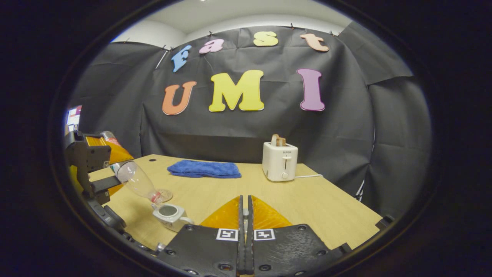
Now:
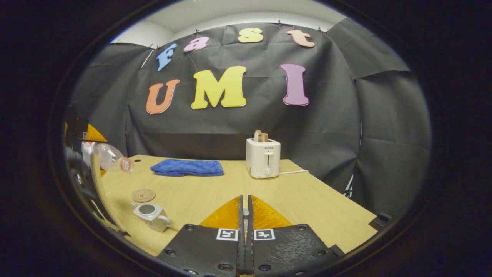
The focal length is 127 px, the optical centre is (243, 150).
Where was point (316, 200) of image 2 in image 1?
[330, 203]
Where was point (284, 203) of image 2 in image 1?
[300, 206]
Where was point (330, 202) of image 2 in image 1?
[343, 205]
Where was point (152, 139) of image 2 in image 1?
[168, 139]
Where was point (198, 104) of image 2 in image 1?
[215, 106]
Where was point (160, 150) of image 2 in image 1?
[176, 150]
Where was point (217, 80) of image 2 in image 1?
[235, 83]
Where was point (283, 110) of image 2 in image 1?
[299, 115]
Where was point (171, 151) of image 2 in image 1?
[188, 152]
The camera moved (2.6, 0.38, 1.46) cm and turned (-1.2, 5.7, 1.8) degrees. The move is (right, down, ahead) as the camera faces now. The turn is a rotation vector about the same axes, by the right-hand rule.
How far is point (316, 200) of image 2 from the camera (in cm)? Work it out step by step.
Match in image 1: (330, 203)
Lens distortion: too large to triangulate
Depth by eye ≈ 32.5 cm
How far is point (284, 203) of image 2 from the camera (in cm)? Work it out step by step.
Match in image 1: (300, 206)
Lens distortion: too large to triangulate
Depth by eye ≈ 33.4 cm
